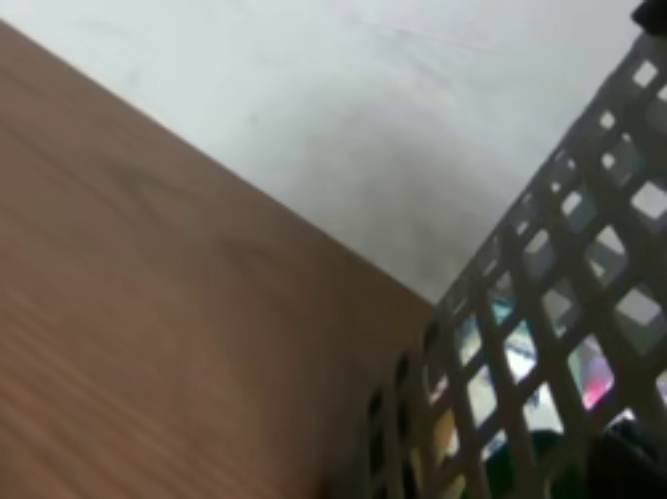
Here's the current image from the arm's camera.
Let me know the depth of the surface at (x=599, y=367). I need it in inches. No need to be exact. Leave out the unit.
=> 11
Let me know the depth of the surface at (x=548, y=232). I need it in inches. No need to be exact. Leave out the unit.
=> 14
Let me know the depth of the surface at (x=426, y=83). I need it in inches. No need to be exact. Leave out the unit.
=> 24
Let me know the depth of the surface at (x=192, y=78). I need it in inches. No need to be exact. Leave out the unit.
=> 24
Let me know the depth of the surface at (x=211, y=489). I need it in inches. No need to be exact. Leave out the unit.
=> 15
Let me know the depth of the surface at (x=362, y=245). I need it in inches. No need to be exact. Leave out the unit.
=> 26
